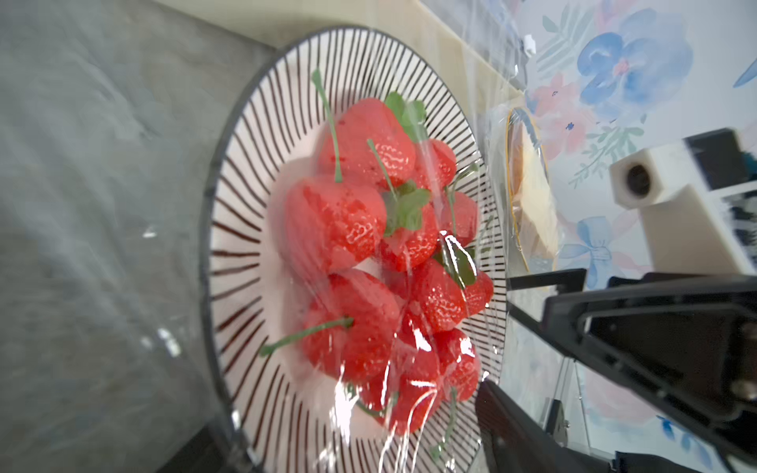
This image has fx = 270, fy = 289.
The plate located at (280, 143) sits 4 inches from the gripper's fingertips.
